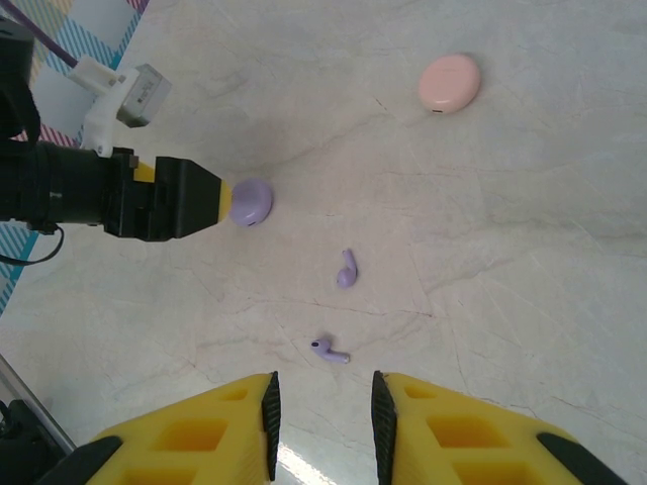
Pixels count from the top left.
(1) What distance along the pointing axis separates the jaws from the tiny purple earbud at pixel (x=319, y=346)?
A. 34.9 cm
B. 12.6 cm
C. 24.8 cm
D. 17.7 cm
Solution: D. 17.7 cm
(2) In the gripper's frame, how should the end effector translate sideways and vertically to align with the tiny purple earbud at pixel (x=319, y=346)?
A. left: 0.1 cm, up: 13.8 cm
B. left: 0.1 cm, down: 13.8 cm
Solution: B. left: 0.1 cm, down: 13.8 cm
